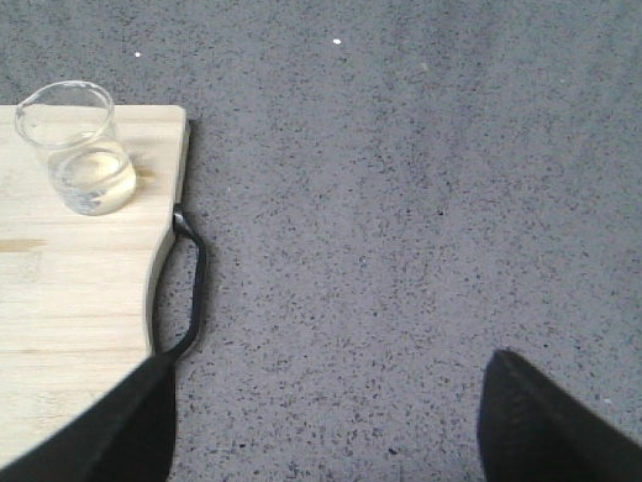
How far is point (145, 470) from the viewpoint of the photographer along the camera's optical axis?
0.095 m

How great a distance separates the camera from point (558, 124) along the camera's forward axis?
42.7 centimetres

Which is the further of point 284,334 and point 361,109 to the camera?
point 361,109

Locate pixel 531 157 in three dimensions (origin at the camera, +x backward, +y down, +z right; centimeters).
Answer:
(-40.9, -5.7, 14.4)

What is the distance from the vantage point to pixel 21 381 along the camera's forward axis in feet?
0.979

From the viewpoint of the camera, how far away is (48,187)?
367 mm

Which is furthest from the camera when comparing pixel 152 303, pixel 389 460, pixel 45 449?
pixel 152 303

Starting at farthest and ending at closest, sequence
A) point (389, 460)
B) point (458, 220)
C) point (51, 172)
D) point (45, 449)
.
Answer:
1. point (458, 220)
2. point (51, 172)
3. point (389, 460)
4. point (45, 449)

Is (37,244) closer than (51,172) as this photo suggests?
No

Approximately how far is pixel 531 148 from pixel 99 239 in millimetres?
285

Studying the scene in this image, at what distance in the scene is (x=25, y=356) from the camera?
306 millimetres

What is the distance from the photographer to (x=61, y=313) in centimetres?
31.9

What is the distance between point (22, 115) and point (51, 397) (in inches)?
5.70

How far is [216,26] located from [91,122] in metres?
0.194

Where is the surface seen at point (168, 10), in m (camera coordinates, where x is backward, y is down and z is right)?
(-0.498, -0.188, -0.124)

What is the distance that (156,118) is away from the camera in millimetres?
401

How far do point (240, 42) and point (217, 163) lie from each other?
0.127 meters

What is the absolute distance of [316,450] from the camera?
298 mm

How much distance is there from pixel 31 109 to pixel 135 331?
13.0cm

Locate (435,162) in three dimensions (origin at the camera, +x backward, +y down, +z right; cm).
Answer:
(-40.6, -5.3, 7.7)

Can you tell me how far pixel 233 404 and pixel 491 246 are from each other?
0.178 meters

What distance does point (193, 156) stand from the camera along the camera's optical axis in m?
0.407

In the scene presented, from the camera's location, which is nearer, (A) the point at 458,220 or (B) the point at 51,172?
(B) the point at 51,172
